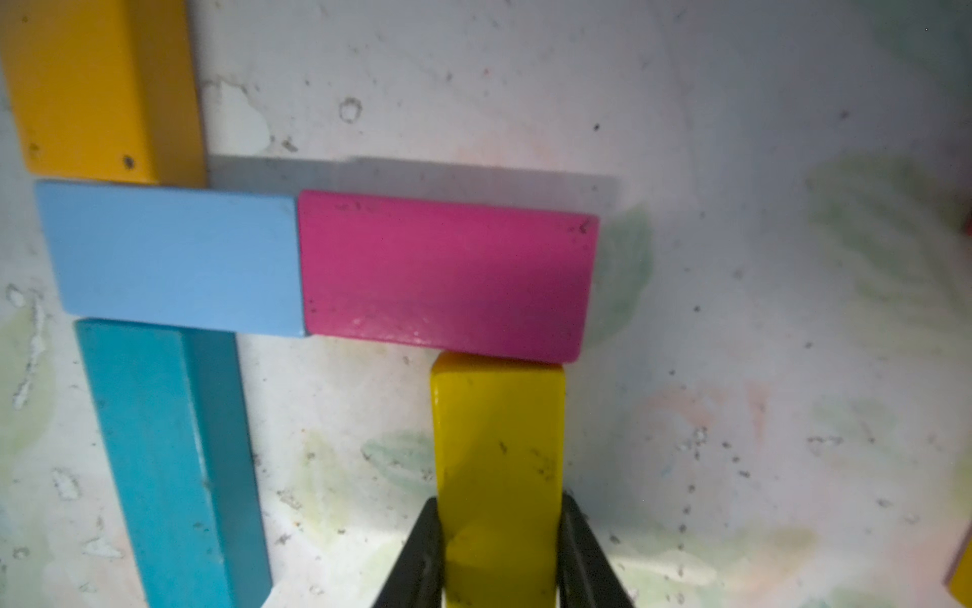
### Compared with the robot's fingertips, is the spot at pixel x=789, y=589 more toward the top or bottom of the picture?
bottom

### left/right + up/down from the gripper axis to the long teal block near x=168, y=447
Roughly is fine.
0.08m left and 0.02m up

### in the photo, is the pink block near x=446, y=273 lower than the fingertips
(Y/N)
N

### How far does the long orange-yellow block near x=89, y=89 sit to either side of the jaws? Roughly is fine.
0.08m left

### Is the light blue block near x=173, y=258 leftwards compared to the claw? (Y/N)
Y

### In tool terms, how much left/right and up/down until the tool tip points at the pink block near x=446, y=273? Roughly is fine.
0.01m left and 0.06m up

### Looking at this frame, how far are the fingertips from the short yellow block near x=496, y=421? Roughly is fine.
0.03m

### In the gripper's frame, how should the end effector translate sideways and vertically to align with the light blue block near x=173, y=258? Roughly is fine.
0.07m left and 0.06m up

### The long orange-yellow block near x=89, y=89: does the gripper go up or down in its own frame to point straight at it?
up

